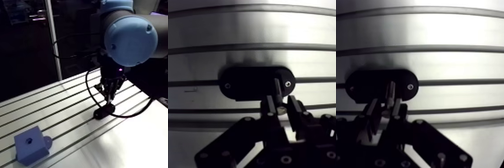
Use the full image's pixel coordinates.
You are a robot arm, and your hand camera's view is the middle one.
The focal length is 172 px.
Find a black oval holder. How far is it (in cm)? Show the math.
Position in the image: (249, 82)
Opposite edges: (218, 83), (295, 83)
Span in pixels = 295 - 218 = 77 px
Physical span ≈ 10.4 cm
Distance from the camera = focal length · physical span / span in pixels = 172 · 10.4 / 77 = 23.2 cm
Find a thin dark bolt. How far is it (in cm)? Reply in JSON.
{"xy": [277, 88], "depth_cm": 18.9}
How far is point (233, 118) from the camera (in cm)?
27.0
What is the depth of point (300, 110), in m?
0.146
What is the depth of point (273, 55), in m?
0.222
